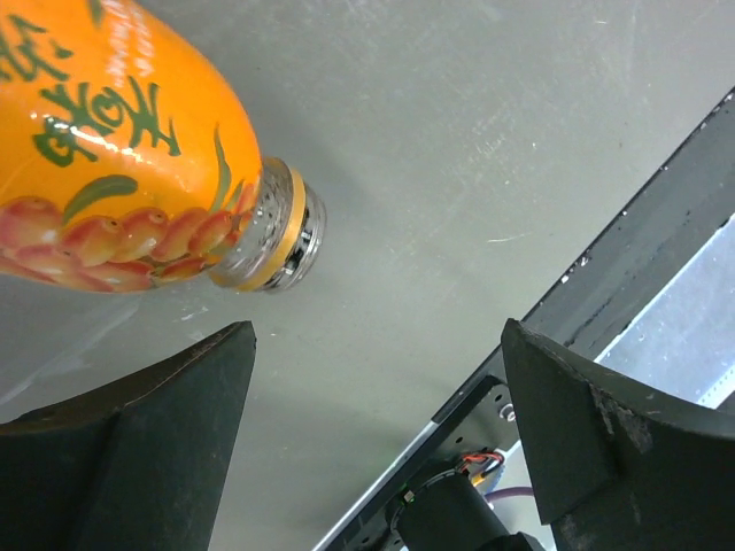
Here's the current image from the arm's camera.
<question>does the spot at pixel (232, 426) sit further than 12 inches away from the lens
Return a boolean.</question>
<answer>False</answer>
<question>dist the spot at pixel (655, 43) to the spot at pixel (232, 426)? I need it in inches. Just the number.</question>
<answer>10</answer>
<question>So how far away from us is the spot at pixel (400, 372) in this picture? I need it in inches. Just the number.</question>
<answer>10</answer>
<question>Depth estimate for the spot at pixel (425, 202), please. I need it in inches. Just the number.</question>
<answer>8</answer>
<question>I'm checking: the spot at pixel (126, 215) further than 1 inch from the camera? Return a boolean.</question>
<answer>True</answer>
